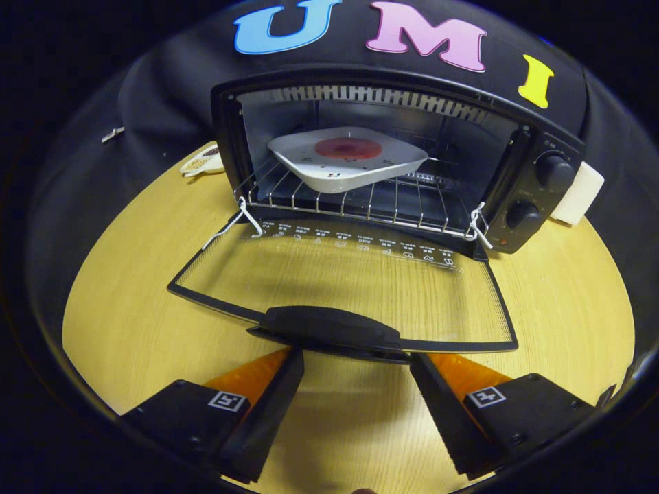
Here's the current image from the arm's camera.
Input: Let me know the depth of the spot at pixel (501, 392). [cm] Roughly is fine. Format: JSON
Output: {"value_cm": 5}
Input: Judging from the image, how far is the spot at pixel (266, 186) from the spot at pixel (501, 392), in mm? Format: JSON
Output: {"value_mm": 290}
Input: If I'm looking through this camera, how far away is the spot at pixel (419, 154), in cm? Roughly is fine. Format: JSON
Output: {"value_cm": 22}
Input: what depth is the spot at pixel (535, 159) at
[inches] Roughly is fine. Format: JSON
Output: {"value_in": 4}
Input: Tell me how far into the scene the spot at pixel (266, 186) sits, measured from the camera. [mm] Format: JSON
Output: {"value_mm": 253}
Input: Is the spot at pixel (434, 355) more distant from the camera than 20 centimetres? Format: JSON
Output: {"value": false}
